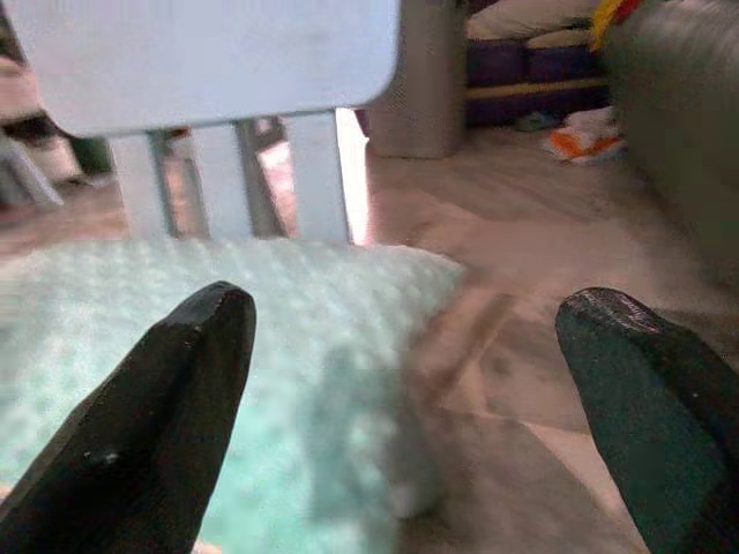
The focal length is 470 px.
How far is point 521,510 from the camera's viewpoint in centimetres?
55.0

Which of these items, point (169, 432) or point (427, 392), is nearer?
point (169, 432)

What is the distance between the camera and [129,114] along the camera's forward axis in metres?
0.421

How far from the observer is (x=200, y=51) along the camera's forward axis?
0.383 meters

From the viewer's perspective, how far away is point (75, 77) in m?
0.421

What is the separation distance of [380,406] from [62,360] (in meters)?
0.194

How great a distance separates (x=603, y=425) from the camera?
3.40 inches

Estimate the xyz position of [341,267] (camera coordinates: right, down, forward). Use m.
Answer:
(-0.021, -0.003, 0.315)

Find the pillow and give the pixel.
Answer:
(136, 331)

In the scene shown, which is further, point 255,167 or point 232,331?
point 255,167

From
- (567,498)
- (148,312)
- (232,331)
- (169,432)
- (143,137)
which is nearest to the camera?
(169,432)

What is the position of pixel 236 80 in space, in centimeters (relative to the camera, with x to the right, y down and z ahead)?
(-11.1, -15.7, 38.4)

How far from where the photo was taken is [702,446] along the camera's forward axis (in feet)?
0.201

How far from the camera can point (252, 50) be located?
372mm

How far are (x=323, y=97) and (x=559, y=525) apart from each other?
51.4 centimetres

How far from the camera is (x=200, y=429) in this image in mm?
71

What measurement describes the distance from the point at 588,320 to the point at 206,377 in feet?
0.228
